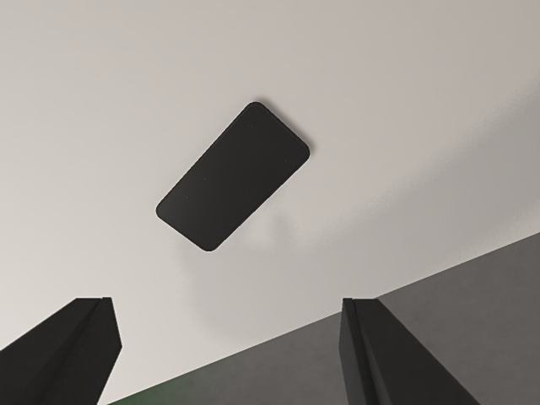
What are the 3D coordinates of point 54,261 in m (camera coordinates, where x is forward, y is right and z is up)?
(0.460, -0.238, -0.065)

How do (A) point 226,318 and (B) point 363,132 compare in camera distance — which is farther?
(A) point 226,318

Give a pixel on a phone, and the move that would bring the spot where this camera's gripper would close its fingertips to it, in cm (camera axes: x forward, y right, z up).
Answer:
(233,177), offset (29.7, -2.5, 5.5)

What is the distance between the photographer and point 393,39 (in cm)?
35.3

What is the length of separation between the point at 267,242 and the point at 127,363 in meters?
0.255

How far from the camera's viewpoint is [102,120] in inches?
15.27

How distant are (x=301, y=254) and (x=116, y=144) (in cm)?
21.9

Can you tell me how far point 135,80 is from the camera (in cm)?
37.1

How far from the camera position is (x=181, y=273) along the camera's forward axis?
1.529 feet

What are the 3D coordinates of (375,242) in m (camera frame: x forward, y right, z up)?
(0.444, 0.112, -0.043)

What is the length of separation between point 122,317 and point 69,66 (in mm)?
288

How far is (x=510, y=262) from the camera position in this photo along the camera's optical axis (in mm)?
1343

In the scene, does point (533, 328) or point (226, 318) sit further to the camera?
point (533, 328)

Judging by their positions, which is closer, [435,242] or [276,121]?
[276,121]

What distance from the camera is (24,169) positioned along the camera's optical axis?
0.411 m

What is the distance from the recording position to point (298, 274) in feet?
1.524

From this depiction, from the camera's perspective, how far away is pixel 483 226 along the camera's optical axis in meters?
0.434

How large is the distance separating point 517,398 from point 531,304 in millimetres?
477
